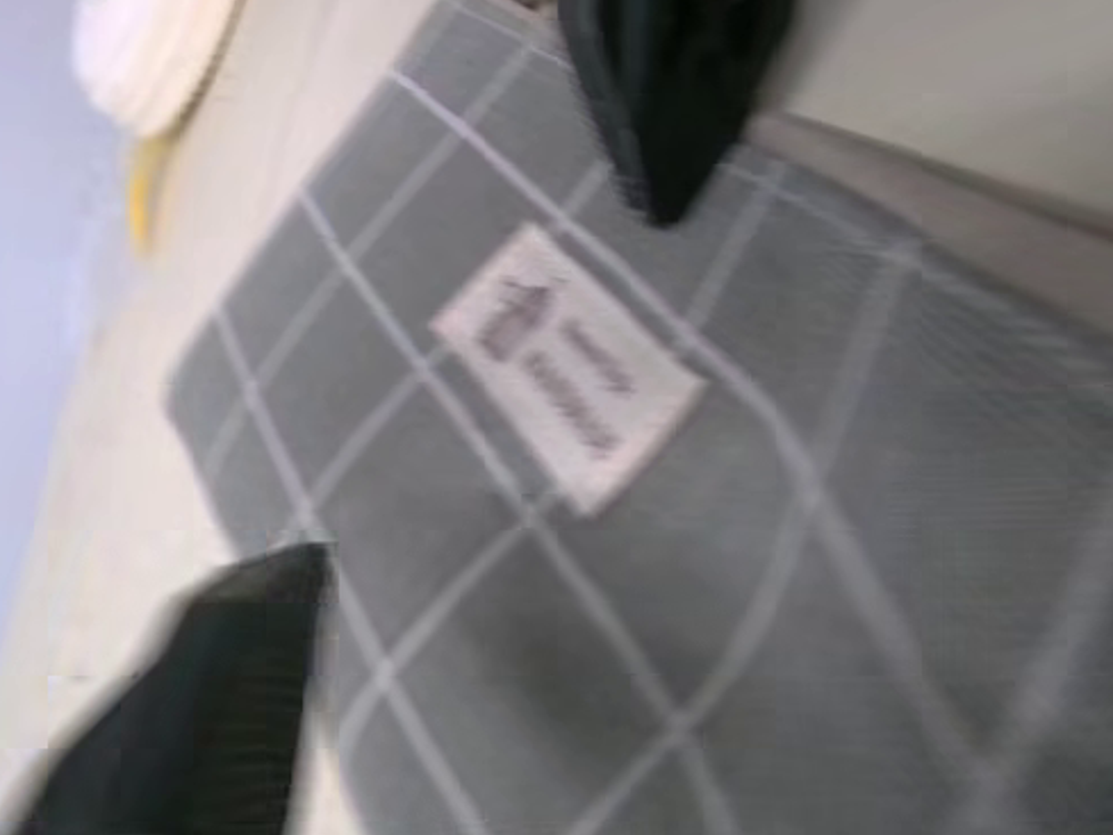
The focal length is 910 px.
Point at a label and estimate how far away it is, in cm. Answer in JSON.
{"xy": [572, 367], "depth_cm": 13.4}
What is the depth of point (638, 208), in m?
0.132
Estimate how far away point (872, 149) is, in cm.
10.5
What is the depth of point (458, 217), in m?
0.167
